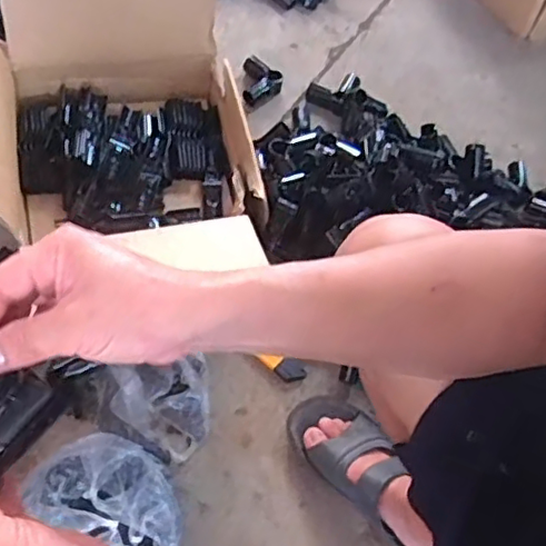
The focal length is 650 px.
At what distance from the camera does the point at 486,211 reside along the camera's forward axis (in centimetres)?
98.7

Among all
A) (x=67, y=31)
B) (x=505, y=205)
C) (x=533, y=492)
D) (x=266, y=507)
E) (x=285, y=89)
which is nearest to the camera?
(x=533, y=492)

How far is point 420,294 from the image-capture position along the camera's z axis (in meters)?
0.399

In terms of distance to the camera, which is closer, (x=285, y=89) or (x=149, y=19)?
(x=149, y=19)

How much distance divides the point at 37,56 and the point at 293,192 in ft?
1.394

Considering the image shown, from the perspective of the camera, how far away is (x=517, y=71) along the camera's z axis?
129.1 cm

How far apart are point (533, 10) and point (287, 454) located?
40.62 inches

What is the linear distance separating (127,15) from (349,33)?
1.634ft

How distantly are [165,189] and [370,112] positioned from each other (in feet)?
1.295

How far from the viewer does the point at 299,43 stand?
4.072 ft

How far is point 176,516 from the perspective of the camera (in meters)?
0.755

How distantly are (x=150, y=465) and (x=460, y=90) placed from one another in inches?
34.91

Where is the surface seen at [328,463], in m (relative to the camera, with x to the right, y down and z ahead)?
(0.069, 0.236, 0.805)

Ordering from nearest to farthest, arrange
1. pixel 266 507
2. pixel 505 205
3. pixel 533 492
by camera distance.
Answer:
pixel 533 492, pixel 266 507, pixel 505 205

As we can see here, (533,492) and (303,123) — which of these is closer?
(533,492)

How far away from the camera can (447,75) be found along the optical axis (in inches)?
48.88

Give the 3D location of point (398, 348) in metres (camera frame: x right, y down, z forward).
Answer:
(0.080, 0.048, 0.416)

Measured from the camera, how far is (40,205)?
919 millimetres

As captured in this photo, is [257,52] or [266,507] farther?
[257,52]

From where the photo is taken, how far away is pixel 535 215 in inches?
41.29

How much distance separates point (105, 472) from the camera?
0.758m

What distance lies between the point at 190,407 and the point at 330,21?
831 mm

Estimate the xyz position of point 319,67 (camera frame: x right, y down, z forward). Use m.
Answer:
(0.087, -0.383, 1.214)
